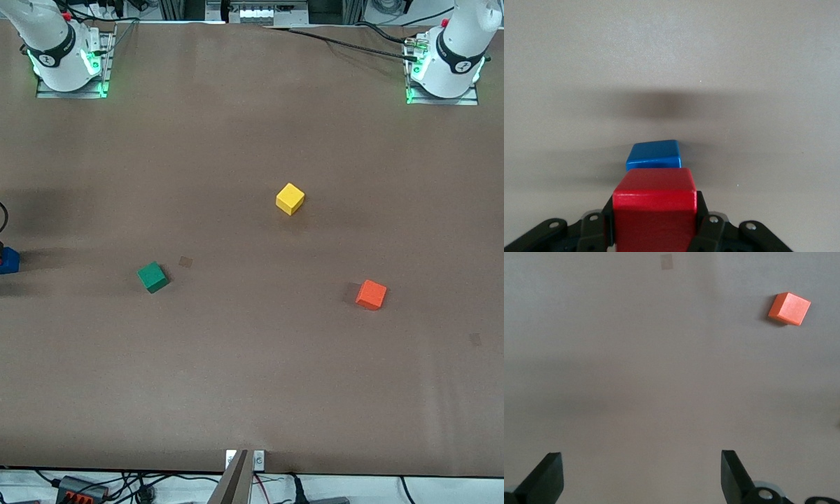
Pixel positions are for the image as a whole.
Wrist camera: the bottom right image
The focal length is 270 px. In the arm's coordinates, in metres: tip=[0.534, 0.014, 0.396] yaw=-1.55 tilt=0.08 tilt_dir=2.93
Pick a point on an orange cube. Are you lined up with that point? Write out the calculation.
Orange cube: at (789, 308)
Where the gripper would land: (659, 352)
Offset right in the image ≈ 0.246 m
Offset up in the image ≈ 0.086 m
Image right, in the arm's axes = (cos(yaw), sin(yaw)) = (cos(-1.55), sin(-1.55)) = (0.021, -1.000)
Image up, in the arm's axes = (-sin(yaw), cos(yaw)) = (1.000, 0.021)
Move = offset right × image right + offset up × image up = 0.246 × (0.021, -1.000) + 0.086 × (1.000, 0.021) = (0.091, -0.244) m
Goal = tip + move = (0.534, 0.014) + (0.091, -0.244) = (0.625, -0.230) m
Distance to move = √(0.091² + (-0.244)²) = 0.260 m
Lined up (within 0.02 m)? 0.260 ≥ 0.02, so no
